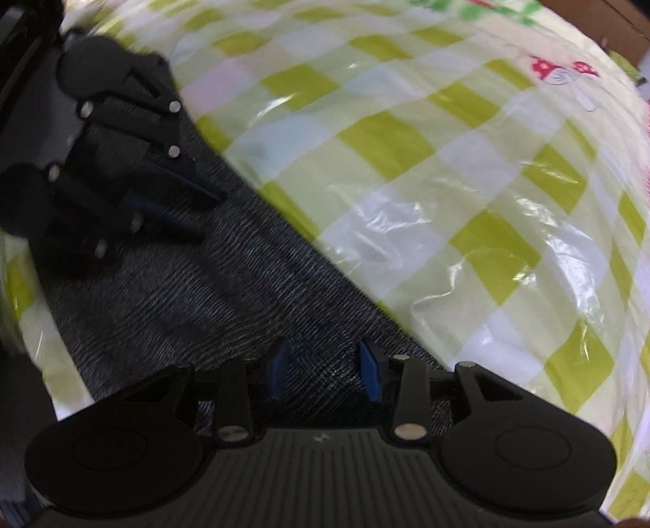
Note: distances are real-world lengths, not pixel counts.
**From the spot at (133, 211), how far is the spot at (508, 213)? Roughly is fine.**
Around 23 cm

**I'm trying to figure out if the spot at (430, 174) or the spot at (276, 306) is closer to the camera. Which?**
The spot at (276, 306)

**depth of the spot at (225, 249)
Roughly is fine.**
Around 16 cm

